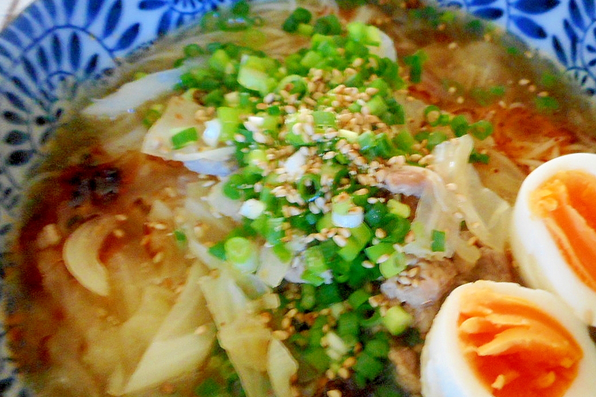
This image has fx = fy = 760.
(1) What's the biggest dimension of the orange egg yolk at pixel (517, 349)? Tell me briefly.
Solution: It measures roughly 3.4 cm.
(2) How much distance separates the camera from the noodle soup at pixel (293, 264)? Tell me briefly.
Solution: Around 20.7 cm.
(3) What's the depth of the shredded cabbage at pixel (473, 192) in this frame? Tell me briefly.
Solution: It's 22.7 cm away.
